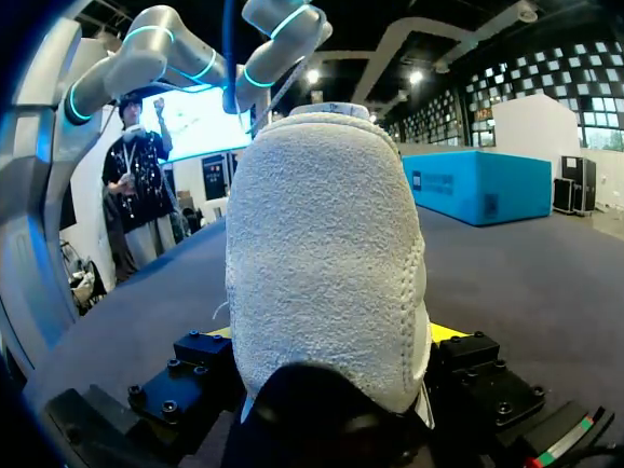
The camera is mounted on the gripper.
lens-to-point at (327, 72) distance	17.8 feet
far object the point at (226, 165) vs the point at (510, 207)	the point at (226, 165)
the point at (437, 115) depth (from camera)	17.7 feet
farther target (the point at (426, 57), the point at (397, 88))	the point at (397, 88)
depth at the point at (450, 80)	15.0 feet
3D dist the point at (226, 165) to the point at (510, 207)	15.4 feet
